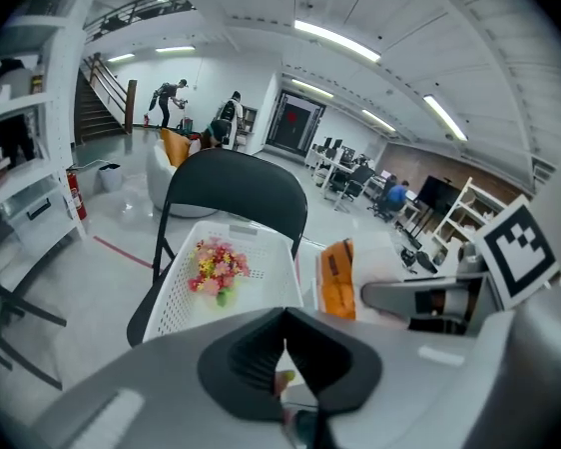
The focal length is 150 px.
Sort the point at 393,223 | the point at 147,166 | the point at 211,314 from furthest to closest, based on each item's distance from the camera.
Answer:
the point at 393,223
the point at 147,166
the point at 211,314

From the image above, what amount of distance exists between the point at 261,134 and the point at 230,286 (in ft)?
16.149

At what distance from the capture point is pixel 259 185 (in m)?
0.434

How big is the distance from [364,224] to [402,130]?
3999 mm

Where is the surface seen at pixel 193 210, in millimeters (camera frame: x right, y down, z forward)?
(-755, -126, 1201)

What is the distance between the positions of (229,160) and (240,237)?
0.228 m

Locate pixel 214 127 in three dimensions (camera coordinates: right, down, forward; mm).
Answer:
(-594, -876, 1170)

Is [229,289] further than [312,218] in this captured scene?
No

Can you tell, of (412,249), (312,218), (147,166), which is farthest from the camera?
(412,249)

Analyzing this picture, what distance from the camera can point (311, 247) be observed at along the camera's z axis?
5.010ft

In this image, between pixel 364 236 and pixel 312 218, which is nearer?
pixel 364 236

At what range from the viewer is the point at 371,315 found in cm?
12.6

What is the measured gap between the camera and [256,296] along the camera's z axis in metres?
0.464

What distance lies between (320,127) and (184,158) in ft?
17.767

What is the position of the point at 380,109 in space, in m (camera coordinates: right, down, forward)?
(3.018, -3.541, 3.447)

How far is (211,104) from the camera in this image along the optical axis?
3.059 meters

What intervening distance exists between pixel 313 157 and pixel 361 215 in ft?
11.262

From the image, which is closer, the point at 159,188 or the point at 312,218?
the point at 159,188

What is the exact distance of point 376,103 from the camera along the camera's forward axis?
3234 mm

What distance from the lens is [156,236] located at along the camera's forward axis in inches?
38.38

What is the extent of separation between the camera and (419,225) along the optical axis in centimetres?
308.0

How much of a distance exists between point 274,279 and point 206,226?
246 millimetres

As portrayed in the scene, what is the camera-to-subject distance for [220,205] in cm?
43.2
